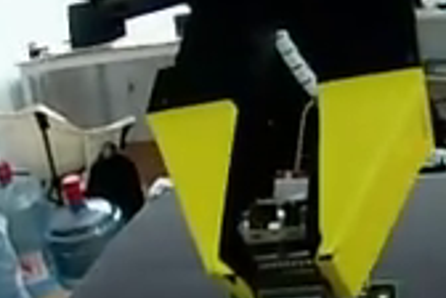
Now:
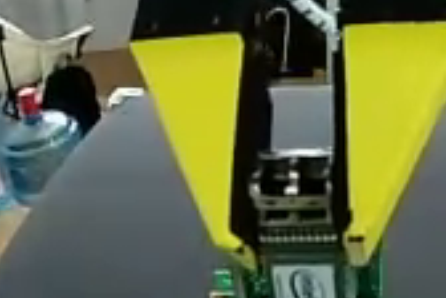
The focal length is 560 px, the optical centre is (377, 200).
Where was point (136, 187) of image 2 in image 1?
[175, 273]
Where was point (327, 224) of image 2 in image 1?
moved
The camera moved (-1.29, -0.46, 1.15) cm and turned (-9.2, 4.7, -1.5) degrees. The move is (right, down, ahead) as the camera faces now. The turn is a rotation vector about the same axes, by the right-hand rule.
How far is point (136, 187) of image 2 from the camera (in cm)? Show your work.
Same point in image 1: (175, 273)
Lens distortion: too large to triangulate
Depth by eye ~ 46.9 cm
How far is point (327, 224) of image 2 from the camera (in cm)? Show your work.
Same point in image 1: it moved, so can't triangulate
Depth by eye ~ 11.0 cm
